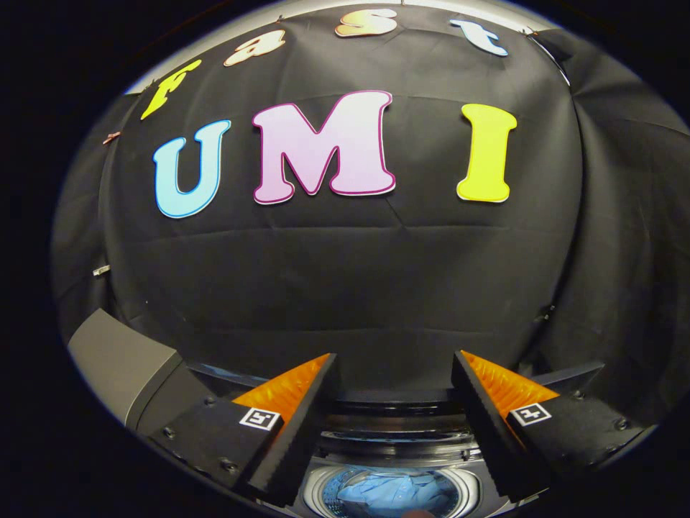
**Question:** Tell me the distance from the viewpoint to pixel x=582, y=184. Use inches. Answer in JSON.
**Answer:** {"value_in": 15.8}

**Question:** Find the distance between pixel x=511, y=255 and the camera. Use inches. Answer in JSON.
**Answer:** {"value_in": 21.1}

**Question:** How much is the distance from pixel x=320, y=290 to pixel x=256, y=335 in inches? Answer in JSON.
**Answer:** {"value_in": 12.3}

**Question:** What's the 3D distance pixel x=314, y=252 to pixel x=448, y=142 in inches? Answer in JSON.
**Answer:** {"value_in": 18.2}

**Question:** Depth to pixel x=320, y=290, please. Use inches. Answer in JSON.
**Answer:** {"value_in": 25.3}

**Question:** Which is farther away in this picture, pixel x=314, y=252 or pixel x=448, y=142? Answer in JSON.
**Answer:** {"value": "pixel x=314, y=252"}

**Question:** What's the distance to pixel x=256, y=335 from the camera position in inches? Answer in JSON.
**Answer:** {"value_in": 28.3}

